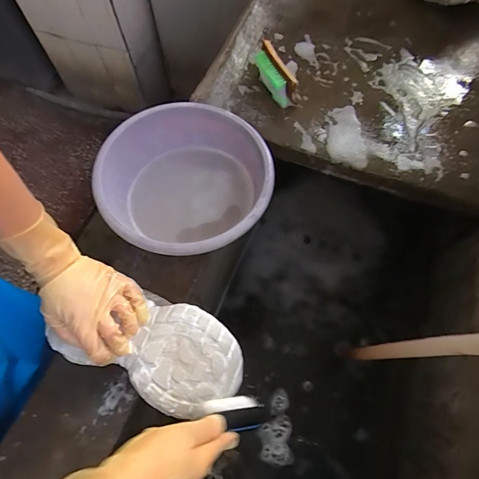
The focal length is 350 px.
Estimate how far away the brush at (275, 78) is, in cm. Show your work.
Edge pixels: (259, 50), (294, 104)
True span parallel to the image plane ~ 11.4 cm
Apparent span = sqrt((294 - 259)**2 + (104 - 50)**2) = 64 px
Distance from the camera = focal length * true span / apparent span = 350 * 11.4 / 64 = 62.3 cm
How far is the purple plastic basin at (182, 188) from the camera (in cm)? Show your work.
Edge pixels: (91, 178), (274, 178)
True span parallel to the image plane ~ 29.1 cm
Apparent span = 274 - 91 = 183 px
Distance from the camera = focal length * true span / apparent span = 350 * 29.1 / 183 = 55.7 cm
